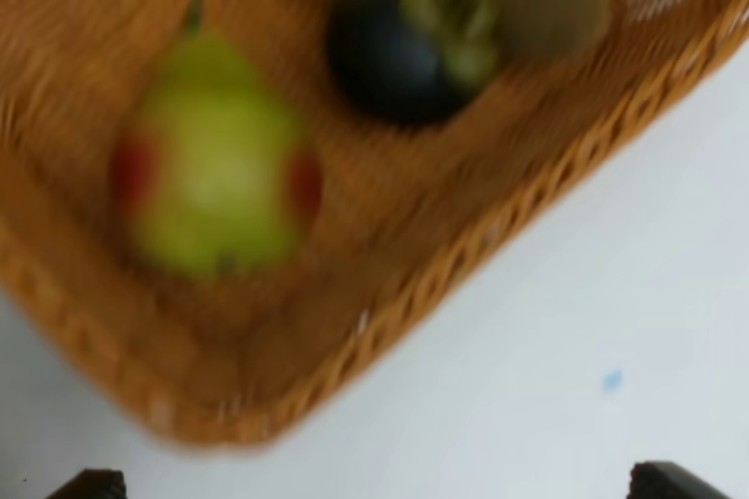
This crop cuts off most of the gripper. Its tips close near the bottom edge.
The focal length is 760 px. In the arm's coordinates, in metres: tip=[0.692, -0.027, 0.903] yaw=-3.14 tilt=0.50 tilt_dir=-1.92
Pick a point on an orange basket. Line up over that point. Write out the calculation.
Orange basket: at (220, 362)
Where the gripper would land: (301, 428)
Gap right in the picture ≈ -0.023 m
Gap up in the picture ≈ 0.019 m
Picture right, in the arm's axes = (cos(yaw), sin(yaw)) = (cos(-3.14), sin(-3.14)) = (-1.000, -0.002)
Picture up, in the arm's axes = (-sin(yaw), cos(yaw)) = (0.002, -1.000)
Move = gap right · picture right + gap up · picture up = -0.023 · (-1.000, -0.002) + 0.019 · (0.002, -1.000) = (0.023, -0.019) m
Goal = tip + move = (0.692, -0.027) + (0.023, -0.019) = (0.715, -0.046) m
Length of the move = √(0.023² + (-0.019)²) = 0.030 m
Already lined up (within 0.02 m)? 0.030 ≥ 0.02, so no
